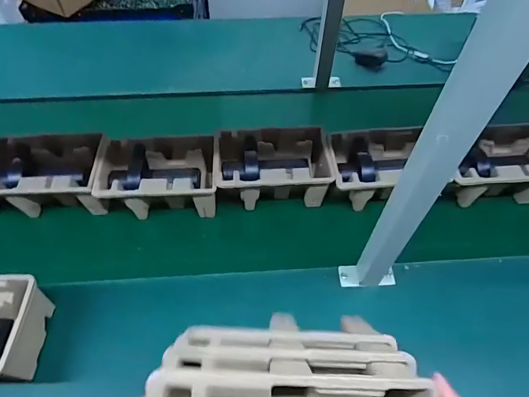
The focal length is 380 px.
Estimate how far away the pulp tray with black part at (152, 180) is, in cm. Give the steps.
Opposite edges: (91, 190), (216, 186)
Real size ≈ 24.8 cm
Size in the image = √((216 − 91)² + (190 − 186)²) = 125 px
Depth = focal length × real size / size in the image = 380 × 24.8 / 125 = 75.4 cm
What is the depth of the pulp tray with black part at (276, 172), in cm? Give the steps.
Opposite edges: (214, 176), (334, 177)
Real size ≈ 24.5 cm
Size in the image = √((334 − 214)² + (177 − 176)²) = 120 px
Depth = focal length × real size / size in the image = 380 × 24.5 / 120 = 77.6 cm
